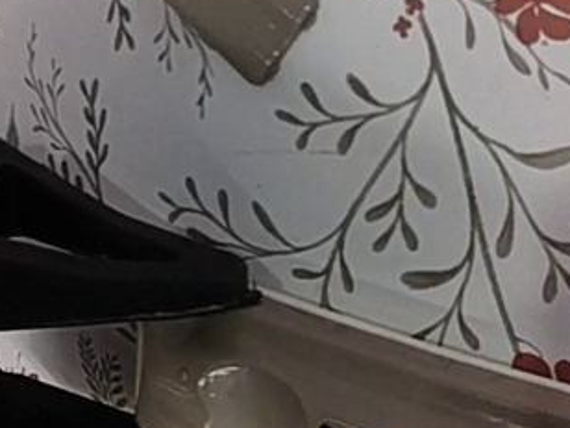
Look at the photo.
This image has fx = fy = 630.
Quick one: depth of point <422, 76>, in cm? I'd say 11.6 cm.
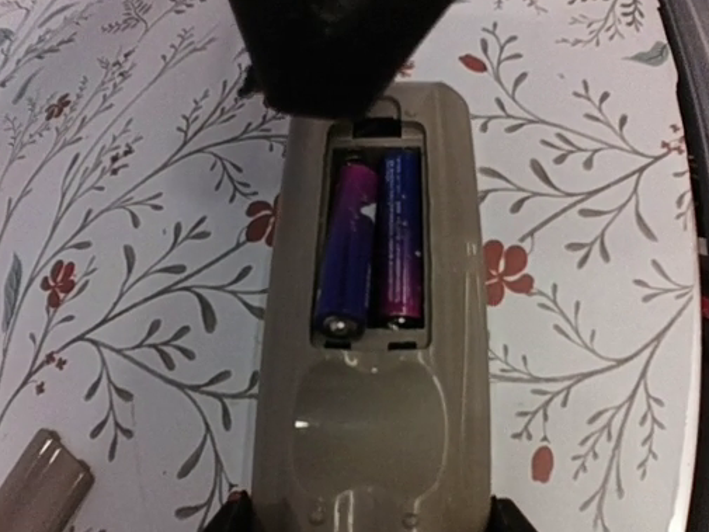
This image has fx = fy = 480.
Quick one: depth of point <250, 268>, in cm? I'd say 12.7 cm.
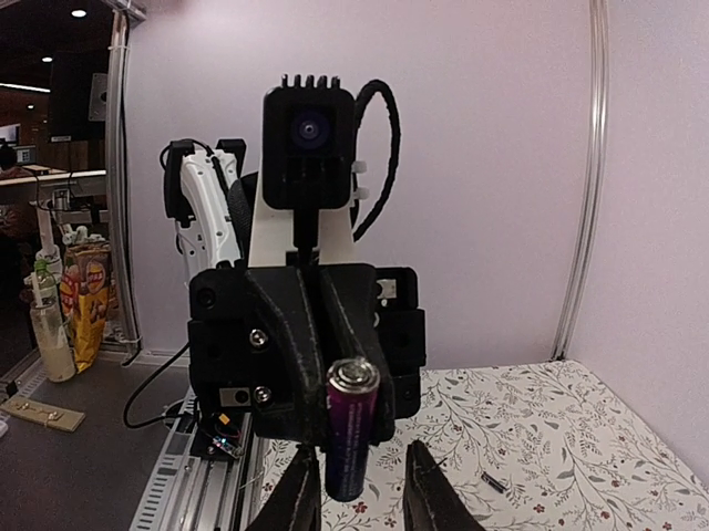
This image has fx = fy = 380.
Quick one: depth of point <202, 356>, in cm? I'd say 14.3 cm.
